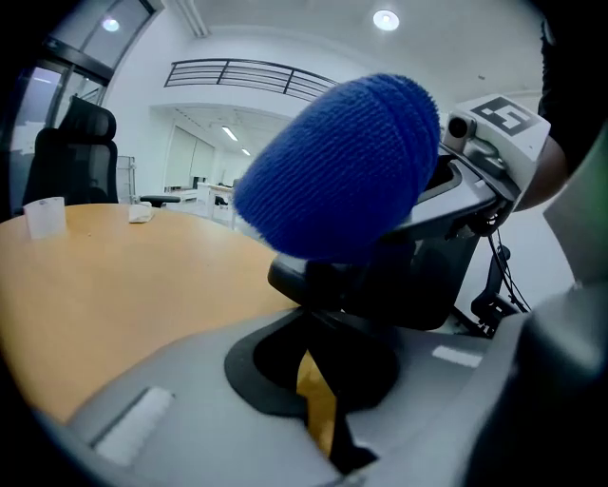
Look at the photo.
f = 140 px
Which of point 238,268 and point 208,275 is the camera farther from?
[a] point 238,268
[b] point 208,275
a
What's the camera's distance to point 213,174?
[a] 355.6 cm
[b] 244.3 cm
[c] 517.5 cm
c
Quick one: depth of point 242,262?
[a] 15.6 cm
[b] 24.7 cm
b
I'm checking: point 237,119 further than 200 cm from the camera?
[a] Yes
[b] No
a
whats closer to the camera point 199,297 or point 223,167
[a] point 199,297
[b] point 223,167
a
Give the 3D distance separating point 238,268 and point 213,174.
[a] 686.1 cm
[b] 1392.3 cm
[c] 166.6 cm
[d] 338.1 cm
a
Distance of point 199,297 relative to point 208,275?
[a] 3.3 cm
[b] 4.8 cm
b
